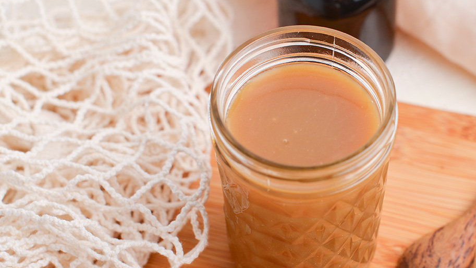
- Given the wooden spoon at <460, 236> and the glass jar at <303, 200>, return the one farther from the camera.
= wooden spoon
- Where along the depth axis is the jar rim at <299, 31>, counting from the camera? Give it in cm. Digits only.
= 35.7
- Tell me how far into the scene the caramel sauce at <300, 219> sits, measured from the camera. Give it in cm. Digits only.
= 34.1
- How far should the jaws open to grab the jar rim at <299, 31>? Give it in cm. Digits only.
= 6.7
